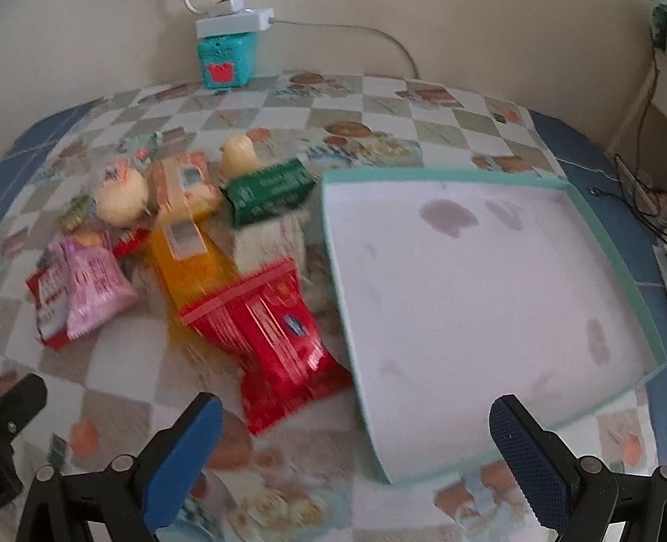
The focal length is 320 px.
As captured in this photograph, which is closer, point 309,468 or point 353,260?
point 309,468

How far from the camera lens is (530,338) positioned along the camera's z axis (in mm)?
210

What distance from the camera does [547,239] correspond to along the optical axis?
0.894 ft

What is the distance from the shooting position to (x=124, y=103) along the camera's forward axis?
427mm

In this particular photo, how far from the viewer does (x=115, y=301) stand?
19.0 centimetres

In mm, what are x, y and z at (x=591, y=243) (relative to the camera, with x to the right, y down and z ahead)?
(283, -39, 270)

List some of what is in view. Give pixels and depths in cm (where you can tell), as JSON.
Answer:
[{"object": "shallow teal-edged box", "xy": [659, 346]}, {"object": "green box", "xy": [270, 189], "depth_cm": 25.2}, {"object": "red bag", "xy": [275, 335], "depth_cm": 16.2}]

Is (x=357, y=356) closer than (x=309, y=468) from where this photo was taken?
No

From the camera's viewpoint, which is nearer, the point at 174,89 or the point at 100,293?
the point at 100,293

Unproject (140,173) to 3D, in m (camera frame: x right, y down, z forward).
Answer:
(-0.179, -0.094, 0.251)

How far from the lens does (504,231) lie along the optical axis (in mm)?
273

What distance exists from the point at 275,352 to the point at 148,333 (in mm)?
114

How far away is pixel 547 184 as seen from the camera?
29.2cm

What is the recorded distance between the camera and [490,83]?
1.495 ft

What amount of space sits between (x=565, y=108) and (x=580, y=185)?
255 millimetres

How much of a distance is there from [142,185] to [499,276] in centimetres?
32.0

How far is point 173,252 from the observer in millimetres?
188

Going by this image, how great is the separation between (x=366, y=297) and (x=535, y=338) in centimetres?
13.8
